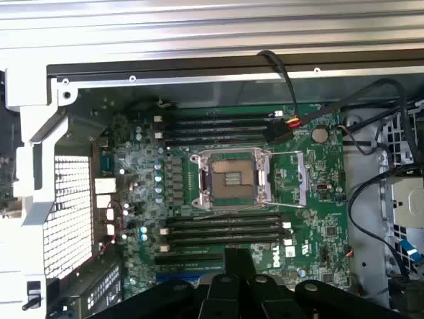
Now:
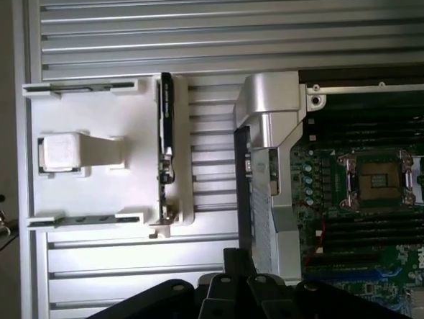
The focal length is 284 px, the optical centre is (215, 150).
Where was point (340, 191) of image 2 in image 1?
[193, 190]
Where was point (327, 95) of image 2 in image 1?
[79, 89]
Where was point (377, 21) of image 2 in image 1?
[241, 18]
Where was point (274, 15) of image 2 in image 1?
[136, 13]
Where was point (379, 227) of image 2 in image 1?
[232, 225]
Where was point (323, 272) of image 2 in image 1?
[175, 271]
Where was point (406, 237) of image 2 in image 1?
[260, 236]
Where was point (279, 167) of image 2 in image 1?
[42, 162]
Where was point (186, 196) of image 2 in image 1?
hidden
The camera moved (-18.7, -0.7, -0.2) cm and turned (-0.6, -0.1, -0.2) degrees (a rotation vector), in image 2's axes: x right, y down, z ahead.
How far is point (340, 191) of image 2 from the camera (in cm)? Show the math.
Match in image 1: (193, 190)
Lens distortion: small
With the camera's turn undone = (193, 190) rotated by (0.6, 0.1, 0.2) degrees = (193, 187)
Parallax in x = 193 - 340 = -147 px
Pixels from centre = 193 - 215 = -22 px
Depth = (focal length * move right - pixels from centre * move ahead) / parallax = (284 * (-18.7) - (-22) * (-0.2)) / (-147) = (-5310.8 - 4.4) / (-147) = -5315.2 / (-147) = 36.2 cm
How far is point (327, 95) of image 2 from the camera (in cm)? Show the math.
Match in image 1: (79, 89)
Lens distortion: small
With the camera's turn undone = (79, 89) rotated by (0.6, 0.1, 0.2) degrees = (80, 85)
Parallax in x = 80 - 327 = -247 px
Pixels from centre = 80 - 215 = -135 px
Depth = (focal length * move right - pixels from centre * move ahead) / parallax = (284 * (-18.7) - (-135) * (-0.2)) / (-247) = (-5310.8 - 27) / (-247) = -5337.8 / (-247) = 21.6 cm
